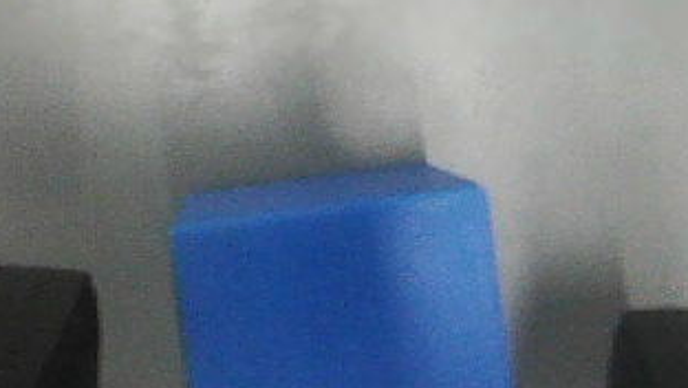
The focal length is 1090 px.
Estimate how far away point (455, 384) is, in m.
0.11
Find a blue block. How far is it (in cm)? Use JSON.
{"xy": [347, 356], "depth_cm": 11.2}
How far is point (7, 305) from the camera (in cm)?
10.6
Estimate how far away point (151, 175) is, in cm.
13.7
